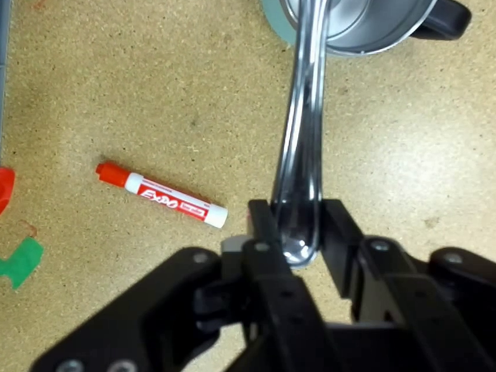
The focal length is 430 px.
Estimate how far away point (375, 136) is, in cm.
37.4
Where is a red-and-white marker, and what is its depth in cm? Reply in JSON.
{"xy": [206, 212], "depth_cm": 38.7}
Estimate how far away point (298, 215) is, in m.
0.165
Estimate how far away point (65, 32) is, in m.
0.351
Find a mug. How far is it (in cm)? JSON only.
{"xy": [391, 6], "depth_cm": 28.2}
